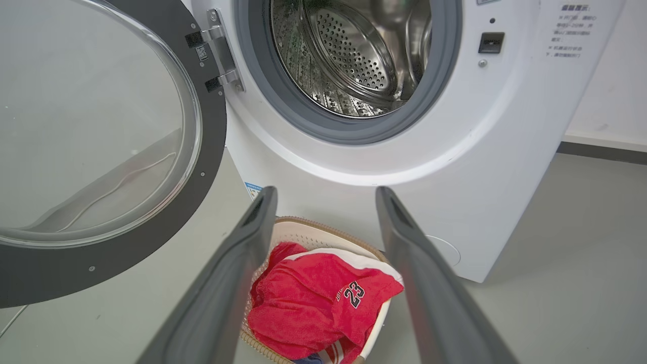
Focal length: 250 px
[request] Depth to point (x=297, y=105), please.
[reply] 48.1 cm
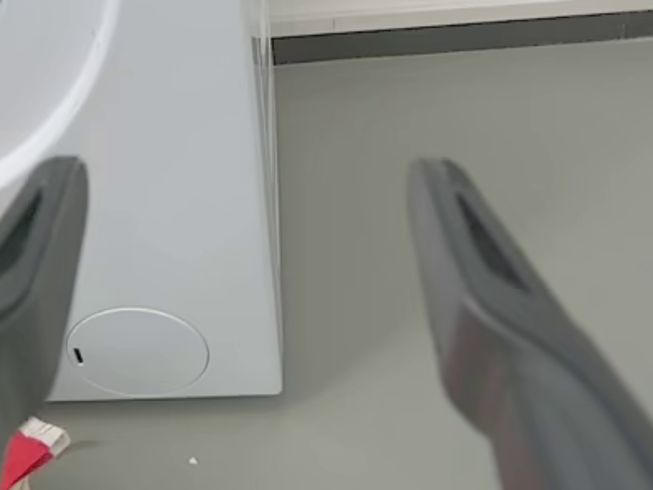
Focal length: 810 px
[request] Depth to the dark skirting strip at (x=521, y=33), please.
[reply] 114.0 cm
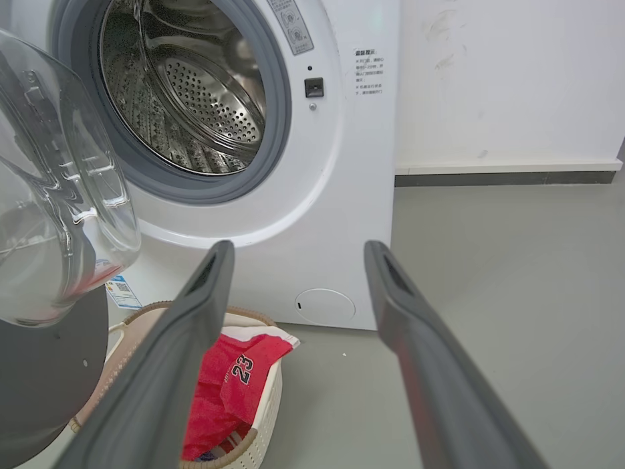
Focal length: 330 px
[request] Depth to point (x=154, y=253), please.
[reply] 60.0 cm
